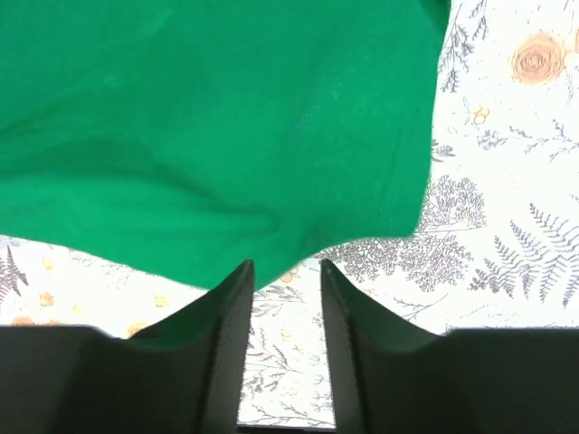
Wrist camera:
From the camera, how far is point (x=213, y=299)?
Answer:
9.9 centimetres
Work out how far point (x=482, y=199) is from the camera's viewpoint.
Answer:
29.3 centimetres
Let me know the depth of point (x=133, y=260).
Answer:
35.9 centimetres
